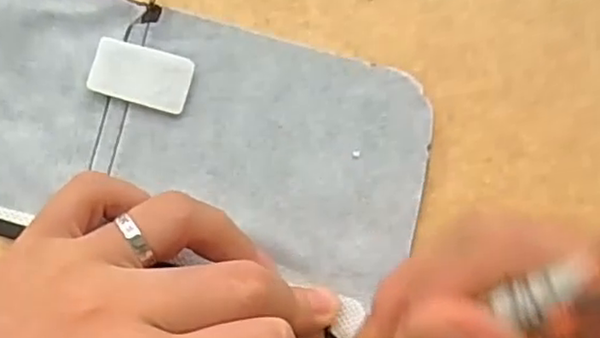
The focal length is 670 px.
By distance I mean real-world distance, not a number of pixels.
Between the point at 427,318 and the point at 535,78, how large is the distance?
11.9cm

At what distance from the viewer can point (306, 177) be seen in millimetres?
228

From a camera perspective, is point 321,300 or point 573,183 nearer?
point 321,300

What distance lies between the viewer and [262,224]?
0.221m

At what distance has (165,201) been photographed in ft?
0.607

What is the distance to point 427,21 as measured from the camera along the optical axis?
0.818ft

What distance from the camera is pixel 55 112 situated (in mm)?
216

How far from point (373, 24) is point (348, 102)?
31mm

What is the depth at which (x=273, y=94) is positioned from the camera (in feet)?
0.757

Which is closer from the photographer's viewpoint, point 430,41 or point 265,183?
point 265,183

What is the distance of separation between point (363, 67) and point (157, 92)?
0.070 metres

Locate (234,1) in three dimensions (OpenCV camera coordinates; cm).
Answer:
(-2.3, -5.7, 23.7)

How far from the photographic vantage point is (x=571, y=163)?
0.247 m

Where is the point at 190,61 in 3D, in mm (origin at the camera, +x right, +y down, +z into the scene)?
(-37, -35, 225)

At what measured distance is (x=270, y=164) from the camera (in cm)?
22.6

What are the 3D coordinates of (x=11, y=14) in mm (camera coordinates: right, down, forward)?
(-96, -52, 218)

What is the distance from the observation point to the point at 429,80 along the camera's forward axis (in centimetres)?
24.4

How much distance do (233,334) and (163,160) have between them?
73 millimetres

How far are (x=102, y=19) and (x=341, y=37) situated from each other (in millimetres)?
82

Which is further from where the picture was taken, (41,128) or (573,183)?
(573,183)

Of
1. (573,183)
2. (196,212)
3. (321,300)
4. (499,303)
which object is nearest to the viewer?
(499,303)

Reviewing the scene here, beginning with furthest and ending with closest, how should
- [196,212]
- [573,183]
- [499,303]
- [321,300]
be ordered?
[573,183] → [321,300] → [196,212] → [499,303]

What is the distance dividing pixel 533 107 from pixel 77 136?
155 mm
